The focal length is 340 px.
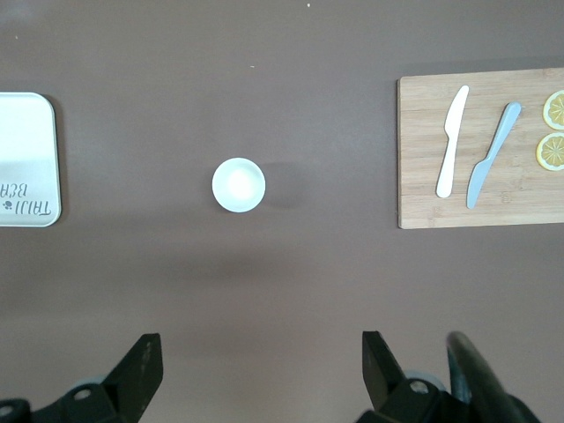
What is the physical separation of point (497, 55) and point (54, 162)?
0.736 meters

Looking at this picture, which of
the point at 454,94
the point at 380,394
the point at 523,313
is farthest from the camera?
the point at 523,313

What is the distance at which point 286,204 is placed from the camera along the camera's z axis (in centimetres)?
56.7

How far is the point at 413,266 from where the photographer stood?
22.54 inches

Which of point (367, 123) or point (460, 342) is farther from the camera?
point (367, 123)

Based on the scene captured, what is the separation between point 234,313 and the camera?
59.2cm

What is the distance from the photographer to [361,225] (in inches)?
22.31

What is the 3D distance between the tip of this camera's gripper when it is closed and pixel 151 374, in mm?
51

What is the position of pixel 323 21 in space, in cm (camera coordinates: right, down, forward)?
(6.2, -29.9, 52.8)

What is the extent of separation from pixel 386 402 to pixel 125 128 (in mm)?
578

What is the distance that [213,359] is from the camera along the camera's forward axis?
0.604 metres

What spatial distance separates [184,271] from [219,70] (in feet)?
1.114

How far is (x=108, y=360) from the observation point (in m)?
0.611

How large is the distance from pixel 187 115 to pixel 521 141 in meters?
0.533

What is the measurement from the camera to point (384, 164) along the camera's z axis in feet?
1.816

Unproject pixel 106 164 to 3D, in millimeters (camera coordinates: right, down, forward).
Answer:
(-298, -81, 567)

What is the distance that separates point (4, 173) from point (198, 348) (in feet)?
1.461

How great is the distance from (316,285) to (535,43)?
0.513 metres

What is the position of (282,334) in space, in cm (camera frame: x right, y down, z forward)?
(-0.3, 21.2, 59.4)

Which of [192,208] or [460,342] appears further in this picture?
[192,208]

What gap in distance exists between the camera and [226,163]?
509 mm

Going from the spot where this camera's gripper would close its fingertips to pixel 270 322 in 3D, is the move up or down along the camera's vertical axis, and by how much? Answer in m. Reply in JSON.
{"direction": "down", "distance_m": 0.132}

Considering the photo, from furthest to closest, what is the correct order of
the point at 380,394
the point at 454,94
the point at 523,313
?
the point at 523,313 → the point at 454,94 → the point at 380,394

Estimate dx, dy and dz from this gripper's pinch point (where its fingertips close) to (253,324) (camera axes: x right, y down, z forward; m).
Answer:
(-0.043, 0.135, 0.430)

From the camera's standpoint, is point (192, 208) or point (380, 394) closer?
point (380, 394)

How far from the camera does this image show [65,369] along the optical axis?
61.6 centimetres

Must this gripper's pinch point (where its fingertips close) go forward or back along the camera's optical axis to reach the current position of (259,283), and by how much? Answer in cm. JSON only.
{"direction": "forward", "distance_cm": 42.1}
